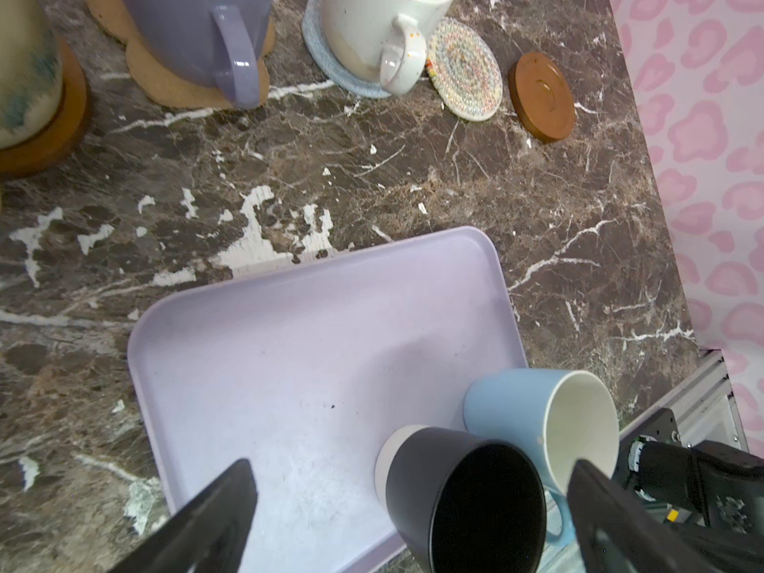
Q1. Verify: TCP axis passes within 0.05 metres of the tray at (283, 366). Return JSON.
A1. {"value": false}

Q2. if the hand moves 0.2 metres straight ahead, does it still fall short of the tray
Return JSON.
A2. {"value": false}

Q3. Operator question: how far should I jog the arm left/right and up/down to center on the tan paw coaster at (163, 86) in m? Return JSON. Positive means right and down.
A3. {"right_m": -0.168, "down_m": -0.105}

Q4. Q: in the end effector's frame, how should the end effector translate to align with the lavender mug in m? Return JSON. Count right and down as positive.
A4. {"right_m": -0.116, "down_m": -0.126}

